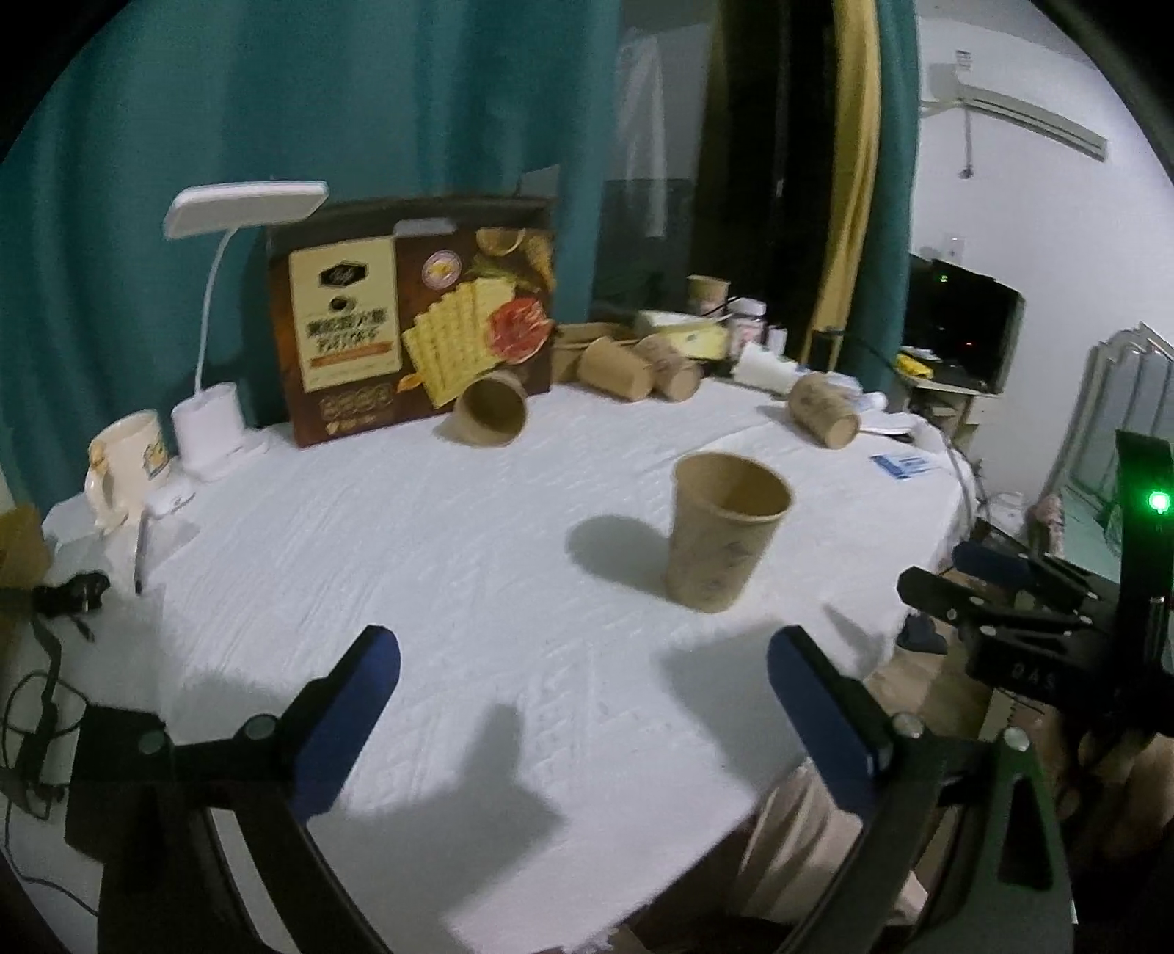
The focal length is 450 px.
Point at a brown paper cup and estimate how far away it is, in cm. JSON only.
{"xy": [723, 536], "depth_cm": 24.0}
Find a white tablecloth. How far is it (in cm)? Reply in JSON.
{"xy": [441, 551], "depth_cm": 31.7}
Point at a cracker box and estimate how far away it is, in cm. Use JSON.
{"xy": [458, 330], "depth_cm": 47.7}
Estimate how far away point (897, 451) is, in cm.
51.5
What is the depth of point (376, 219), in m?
0.358
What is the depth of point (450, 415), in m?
0.514
